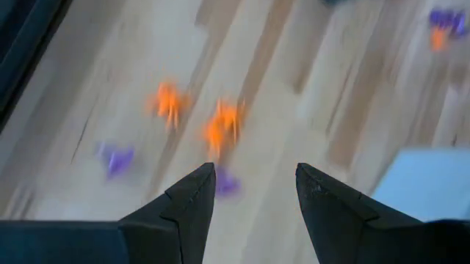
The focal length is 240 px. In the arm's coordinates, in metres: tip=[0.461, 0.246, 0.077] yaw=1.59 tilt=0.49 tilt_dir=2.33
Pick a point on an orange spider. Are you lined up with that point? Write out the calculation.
Orange spider: at (167, 102)
Going straight down, the gripper lands at: (210, 156)
Gap right in the image ~ -0.033 m
Gap up in the image ~ 0.041 m
Image right, in the arm's axes = (cos(yaw), sin(yaw)) = (cos(1.59), sin(1.59)) = (-0.019, 1.000)
Image up, in the arm's axes = (-sin(yaw), cos(yaw)) = (-1.000, -0.019)
Move = gap right * image right + gap up * image up = -0.033 * (-0.019, 1.000) + 0.041 * (-1.000, -0.019) = (-0.040, -0.034) m
Target = tip + move = (0.461, 0.246) + (-0.040, -0.034) = (0.421, 0.212) m
Length of the move = sqrt((-0.040)**2 + (-0.034)**2) = 0.052 m
Lined up (within 0.02 m)? 0.052 >= 0.02, so no
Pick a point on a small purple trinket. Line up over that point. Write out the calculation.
Small purple trinket: at (118, 158)
Going straight down, the gripper lands at: (210, 156)
Gap right in the image ~ -0.065 m
Gap up in the image ~ 0.002 m
Image right, in the arm's axes = (cos(yaw), sin(yaw)) = (cos(1.59), sin(1.59)) = (-0.019, 1.000)
Image up, in the arm's axes = (-sin(yaw), cos(yaw)) = (-1.000, -0.019)
Move = gap right * image right + gap up * image up = -0.065 * (-0.019, 1.000) + 0.002 * (-1.000, -0.019) = (-0.001, -0.065) m
Target = tip + move = (0.461, 0.246) + (-0.001, -0.065) = (0.460, 0.181) m
Length of the move = sqrt((-0.001)**2 + (-0.065)**2) = 0.065 m
Lined up to begin with (within 0.02 m)? 0.065 >= 0.02, so no
